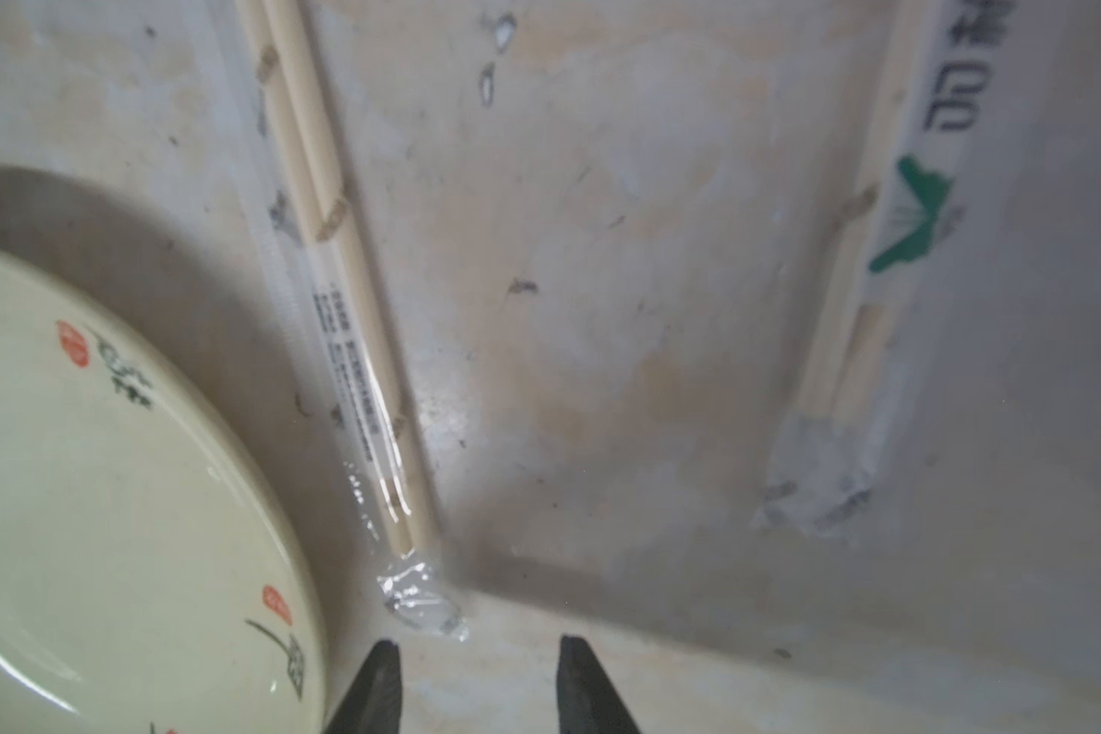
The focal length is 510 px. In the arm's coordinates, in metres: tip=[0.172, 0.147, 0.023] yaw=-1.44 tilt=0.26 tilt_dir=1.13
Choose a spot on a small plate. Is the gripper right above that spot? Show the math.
Small plate: at (33, 538)
Where the gripper would land: (497, 605)
Gap right in the picture ≈ -0.117 m
Gap up in the picture ≈ -0.002 m
Picture right, in the arm's axes = (cos(yaw), sin(yaw)) = (cos(-1.44), sin(-1.44)) = (0.130, -0.991)
Picture up, in the arm's axes = (-sin(yaw), cos(yaw)) = (0.991, 0.130)
Move = gap right · picture right + gap up · picture up = -0.117 · (0.130, -0.991) + (-0.002) · (0.991, 0.130) = (-0.017, 0.116) m
New position = tip + move = (0.172, 0.147) + (-0.017, 0.116) = (0.155, 0.263) m
Distance to move = √((-0.017)² + 0.116²) = 0.117 m
Lined up (within 0.02 m)? 0.117 ≥ 0.02, so no
